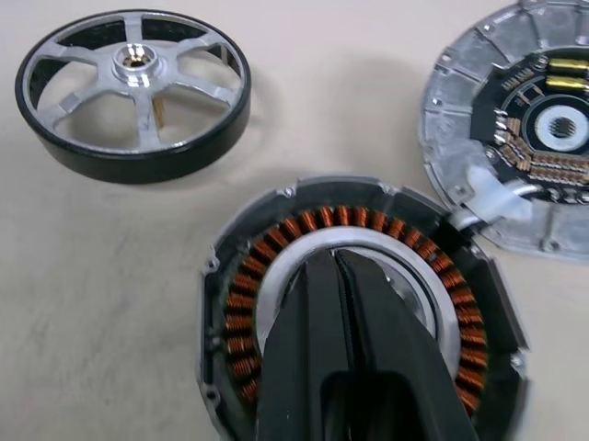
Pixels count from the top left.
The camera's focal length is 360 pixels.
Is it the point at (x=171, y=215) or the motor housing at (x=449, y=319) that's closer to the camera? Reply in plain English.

The motor housing at (x=449, y=319), by the look of it.

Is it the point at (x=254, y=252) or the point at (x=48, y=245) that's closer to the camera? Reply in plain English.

The point at (x=254, y=252), by the look of it.

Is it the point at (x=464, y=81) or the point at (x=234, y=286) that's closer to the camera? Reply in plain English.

The point at (x=234, y=286), by the look of it.

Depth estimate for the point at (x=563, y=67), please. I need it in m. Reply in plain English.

That's 0.121 meters.

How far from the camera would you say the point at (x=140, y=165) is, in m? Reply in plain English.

0.120 meters or so.

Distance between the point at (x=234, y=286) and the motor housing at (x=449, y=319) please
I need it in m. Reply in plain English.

Around 0.059 meters.

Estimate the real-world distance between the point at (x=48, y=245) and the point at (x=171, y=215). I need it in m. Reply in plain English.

Best guess: 0.042 meters.

